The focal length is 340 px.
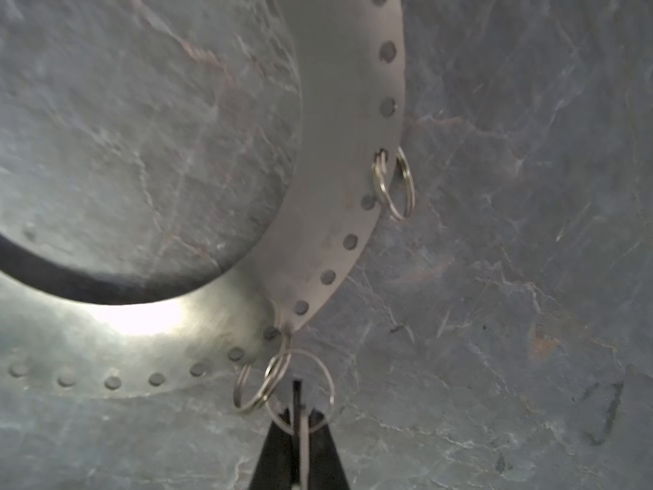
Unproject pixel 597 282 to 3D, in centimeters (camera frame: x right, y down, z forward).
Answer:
(11.7, 1.5, 15.9)

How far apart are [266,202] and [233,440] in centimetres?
8.1

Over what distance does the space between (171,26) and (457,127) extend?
0.283ft

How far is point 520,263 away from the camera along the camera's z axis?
0.139m

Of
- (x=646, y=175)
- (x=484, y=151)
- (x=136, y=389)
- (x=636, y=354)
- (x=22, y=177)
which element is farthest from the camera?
(x=636, y=354)

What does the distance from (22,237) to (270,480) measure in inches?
3.15

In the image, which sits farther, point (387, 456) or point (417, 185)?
point (387, 456)

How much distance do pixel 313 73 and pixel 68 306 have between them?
8.7 centimetres

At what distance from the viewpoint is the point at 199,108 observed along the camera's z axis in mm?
83

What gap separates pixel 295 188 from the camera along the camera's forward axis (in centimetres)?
9.7

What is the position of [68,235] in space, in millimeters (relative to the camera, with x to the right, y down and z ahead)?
(-67, -2, 80)

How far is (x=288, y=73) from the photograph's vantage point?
8.8 cm

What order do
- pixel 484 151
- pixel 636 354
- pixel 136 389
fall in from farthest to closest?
1. pixel 636 354
2. pixel 484 151
3. pixel 136 389

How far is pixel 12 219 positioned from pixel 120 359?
0.044m

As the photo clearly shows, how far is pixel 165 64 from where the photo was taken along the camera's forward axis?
77mm

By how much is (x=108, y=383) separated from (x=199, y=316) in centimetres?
3.2

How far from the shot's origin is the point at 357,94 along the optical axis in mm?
94

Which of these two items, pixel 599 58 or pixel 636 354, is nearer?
pixel 599 58

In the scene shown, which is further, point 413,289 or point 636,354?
point 636,354

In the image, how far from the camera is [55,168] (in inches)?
2.96

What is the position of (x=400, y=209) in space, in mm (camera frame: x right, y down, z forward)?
(23, -11, 113)

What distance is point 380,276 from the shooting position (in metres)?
0.118

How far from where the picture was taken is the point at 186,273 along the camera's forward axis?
9.4 centimetres
